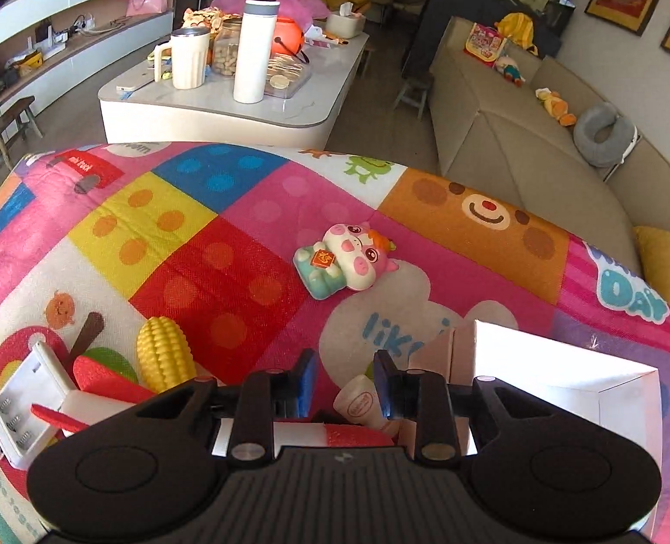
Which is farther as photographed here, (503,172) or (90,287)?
(503,172)

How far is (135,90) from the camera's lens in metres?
0.541

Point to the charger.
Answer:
[22,408]

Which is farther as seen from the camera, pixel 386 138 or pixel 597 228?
pixel 386 138

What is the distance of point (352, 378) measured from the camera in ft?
0.629

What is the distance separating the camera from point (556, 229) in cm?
28.8

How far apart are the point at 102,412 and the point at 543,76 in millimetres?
2294

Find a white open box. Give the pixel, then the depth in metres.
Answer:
(556, 378), 0.173 metres

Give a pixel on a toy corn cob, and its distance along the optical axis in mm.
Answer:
[165,352], 147 mm

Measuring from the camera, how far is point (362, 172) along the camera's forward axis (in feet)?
1.023

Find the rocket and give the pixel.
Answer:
(321, 434)

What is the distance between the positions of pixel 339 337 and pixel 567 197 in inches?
31.28

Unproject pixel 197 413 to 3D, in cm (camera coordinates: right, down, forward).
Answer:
(-3.3, 3.4, 6.7)

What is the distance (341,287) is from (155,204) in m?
0.164

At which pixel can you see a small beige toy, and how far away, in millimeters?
(361,404), 169 millimeters

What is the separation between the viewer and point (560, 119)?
1063 mm

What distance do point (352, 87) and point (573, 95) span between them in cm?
123.1

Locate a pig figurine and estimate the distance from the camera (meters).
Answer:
(348, 261), 0.207 meters

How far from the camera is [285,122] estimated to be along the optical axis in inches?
22.28

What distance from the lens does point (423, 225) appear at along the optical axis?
0.284m

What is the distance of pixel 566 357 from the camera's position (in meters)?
0.142

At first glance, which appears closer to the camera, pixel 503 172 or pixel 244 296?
pixel 244 296

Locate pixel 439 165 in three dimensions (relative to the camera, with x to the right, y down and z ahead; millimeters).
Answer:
(440, -454, 1270)
